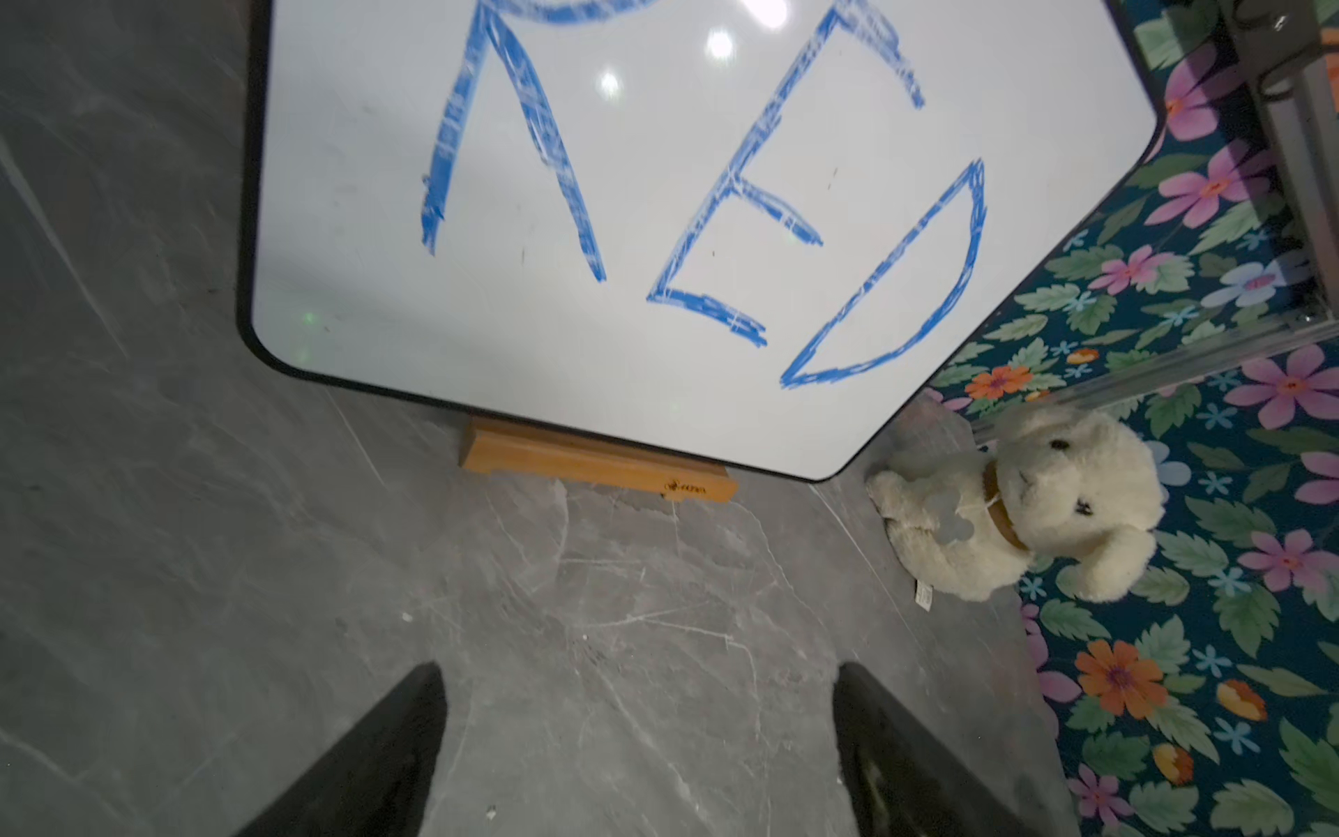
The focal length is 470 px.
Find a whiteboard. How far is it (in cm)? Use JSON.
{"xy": [653, 216], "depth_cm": 21.5}
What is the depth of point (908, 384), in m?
0.36
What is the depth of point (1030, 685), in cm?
62.5
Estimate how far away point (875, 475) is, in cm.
55.0
